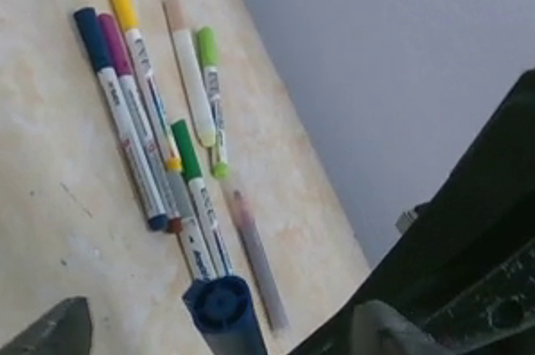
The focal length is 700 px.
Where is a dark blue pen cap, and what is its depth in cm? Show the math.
Location: (85, 18)
Opposite edges: (82, 8), (102, 67)
Span in pixels = √((102 − 82)² + (67 − 8)²) = 62 px
Real span ≈ 3.8 cm
Depth = focal length × real span ÷ span in pixels = 700 × 3.8 ÷ 62 = 42.9 cm
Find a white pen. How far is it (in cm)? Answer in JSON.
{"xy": [180, 33], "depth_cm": 51.7}
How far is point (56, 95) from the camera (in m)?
0.372
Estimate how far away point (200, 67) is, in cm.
53.0
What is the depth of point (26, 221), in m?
0.318
